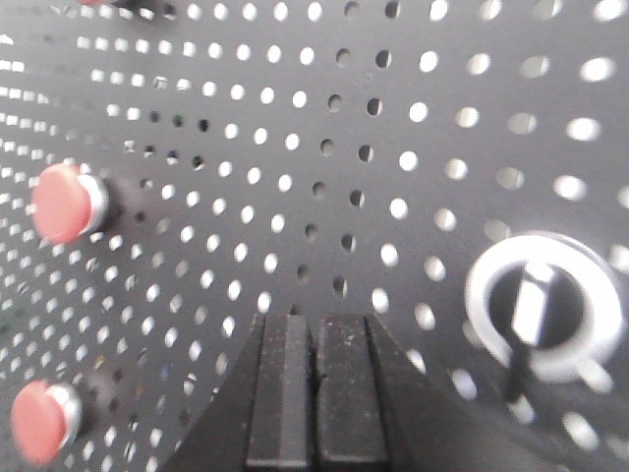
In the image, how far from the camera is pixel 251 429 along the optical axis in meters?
0.072

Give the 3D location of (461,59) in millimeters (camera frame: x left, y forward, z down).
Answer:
(-47, 157, -51)

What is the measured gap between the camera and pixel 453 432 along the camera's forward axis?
66mm

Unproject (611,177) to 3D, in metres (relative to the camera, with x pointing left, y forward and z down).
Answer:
(-0.083, 0.136, -0.011)

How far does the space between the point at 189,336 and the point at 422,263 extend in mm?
117

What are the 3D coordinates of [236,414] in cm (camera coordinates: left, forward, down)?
(1.2, 7.5, 3.0)

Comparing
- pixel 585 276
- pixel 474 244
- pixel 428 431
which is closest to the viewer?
pixel 428 431

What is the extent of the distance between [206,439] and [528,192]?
0.390 feet

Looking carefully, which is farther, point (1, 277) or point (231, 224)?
point (1, 277)

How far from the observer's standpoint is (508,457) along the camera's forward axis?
0.061 metres

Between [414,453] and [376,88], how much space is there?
13.4 cm

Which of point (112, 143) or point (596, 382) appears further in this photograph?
point (112, 143)

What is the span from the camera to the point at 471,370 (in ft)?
0.516

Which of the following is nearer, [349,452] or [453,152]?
[349,452]

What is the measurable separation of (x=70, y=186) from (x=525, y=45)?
20.2 cm

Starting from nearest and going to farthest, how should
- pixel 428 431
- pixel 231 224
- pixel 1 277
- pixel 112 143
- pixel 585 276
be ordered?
pixel 428 431 < pixel 585 276 < pixel 231 224 < pixel 112 143 < pixel 1 277

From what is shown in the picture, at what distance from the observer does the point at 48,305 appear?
0.283 meters

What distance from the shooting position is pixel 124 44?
0.793ft

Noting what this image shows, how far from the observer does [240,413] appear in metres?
0.075

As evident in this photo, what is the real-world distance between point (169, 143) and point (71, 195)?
0.178 feet

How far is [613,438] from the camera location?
0.138 meters

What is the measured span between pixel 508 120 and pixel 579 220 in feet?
0.119

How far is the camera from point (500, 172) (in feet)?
0.495
